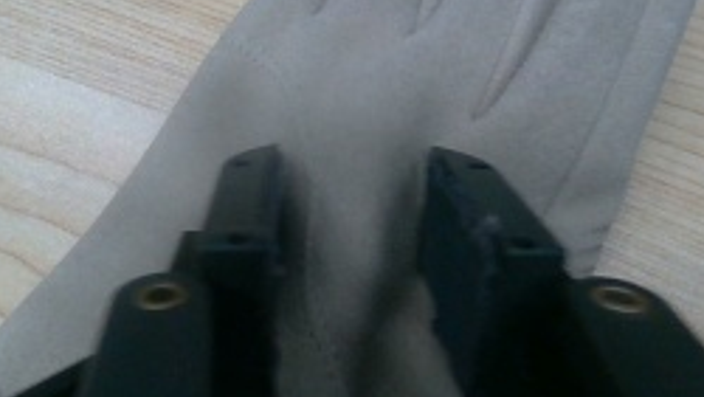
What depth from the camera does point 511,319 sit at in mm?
72

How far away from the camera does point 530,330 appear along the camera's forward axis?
0.237ft

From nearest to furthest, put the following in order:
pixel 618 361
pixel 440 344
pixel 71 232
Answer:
pixel 618 361 < pixel 440 344 < pixel 71 232

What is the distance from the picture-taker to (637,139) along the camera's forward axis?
0.352 feet

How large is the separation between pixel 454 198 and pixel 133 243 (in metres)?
0.05

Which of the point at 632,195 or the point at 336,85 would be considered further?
the point at 632,195

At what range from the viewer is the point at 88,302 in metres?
0.09

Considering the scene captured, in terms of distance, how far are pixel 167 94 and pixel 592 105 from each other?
0.271 ft

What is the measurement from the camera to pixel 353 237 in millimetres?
96

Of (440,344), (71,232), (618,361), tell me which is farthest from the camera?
(71,232)

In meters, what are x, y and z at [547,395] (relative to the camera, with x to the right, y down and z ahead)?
(0.022, 0.022, 0.072)

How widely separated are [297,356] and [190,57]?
0.08 meters

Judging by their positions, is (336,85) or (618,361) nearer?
(618,361)

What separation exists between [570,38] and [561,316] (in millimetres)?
57

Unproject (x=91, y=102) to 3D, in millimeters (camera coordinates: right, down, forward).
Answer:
(-55, -20, 125)

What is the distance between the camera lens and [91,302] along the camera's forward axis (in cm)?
9.3

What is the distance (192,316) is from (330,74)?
0.06m

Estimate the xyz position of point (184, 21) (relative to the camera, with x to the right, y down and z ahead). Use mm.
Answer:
(-39, -41, 137)

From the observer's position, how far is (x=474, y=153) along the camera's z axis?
10.4cm

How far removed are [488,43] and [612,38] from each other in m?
0.02

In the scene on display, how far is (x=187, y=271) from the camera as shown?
0.07 m

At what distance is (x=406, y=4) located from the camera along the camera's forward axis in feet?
0.40

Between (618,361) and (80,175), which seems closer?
(618,361)
